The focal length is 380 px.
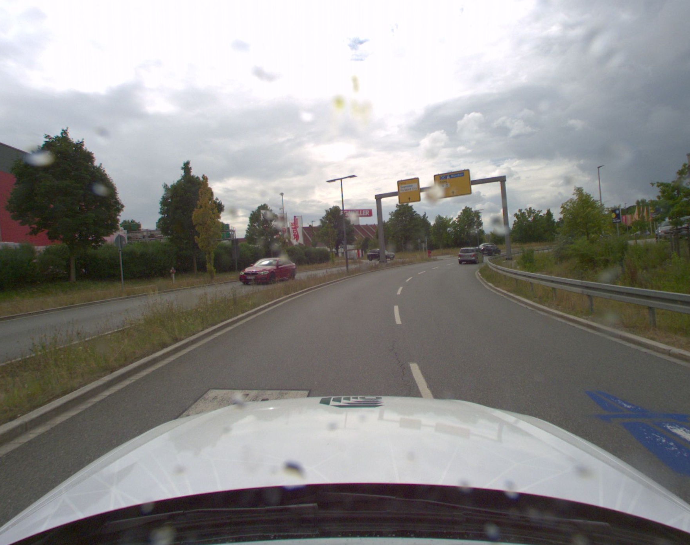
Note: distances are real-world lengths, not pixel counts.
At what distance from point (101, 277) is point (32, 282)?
3941 millimetres

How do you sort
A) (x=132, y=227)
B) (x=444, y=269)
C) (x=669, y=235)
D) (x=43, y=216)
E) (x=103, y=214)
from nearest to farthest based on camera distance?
1. (x=669, y=235)
2. (x=43, y=216)
3. (x=103, y=214)
4. (x=444, y=269)
5. (x=132, y=227)

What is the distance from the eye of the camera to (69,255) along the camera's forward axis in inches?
978

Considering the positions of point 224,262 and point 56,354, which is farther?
point 224,262

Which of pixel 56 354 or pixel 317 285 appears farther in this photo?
pixel 317 285

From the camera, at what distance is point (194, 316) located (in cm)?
933

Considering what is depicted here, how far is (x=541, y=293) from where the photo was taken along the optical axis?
11696 millimetres

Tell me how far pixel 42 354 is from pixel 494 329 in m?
7.79

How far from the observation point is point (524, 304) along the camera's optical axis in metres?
11.1

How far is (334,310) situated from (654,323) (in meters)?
6.82

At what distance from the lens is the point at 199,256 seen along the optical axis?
119ft

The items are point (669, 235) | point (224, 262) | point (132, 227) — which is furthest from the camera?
point (132, 227)

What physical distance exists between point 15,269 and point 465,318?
74.1 ft

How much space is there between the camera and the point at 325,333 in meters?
7.38

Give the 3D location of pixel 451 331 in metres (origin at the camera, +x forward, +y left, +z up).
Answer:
(7.40, -2.05, -1.12)

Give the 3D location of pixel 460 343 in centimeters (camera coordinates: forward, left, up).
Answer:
(649, -195, -116)

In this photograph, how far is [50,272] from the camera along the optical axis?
24.7 m

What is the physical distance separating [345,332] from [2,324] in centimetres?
938

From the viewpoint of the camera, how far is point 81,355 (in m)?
5.78

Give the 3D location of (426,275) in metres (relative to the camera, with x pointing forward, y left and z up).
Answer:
(23.68, -5.07, -0.18)

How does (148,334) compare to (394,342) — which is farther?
(148,334)

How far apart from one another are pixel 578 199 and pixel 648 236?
7829mm

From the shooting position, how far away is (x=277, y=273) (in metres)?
22.4
